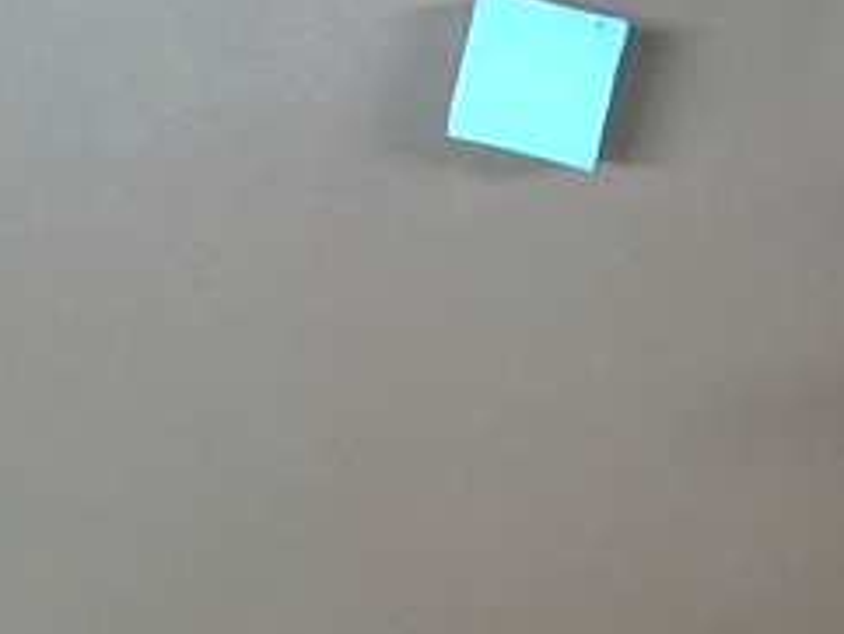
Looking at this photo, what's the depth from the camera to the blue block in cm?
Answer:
Roughly 52.5 centimetres.
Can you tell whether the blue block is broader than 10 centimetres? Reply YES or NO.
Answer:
NO.
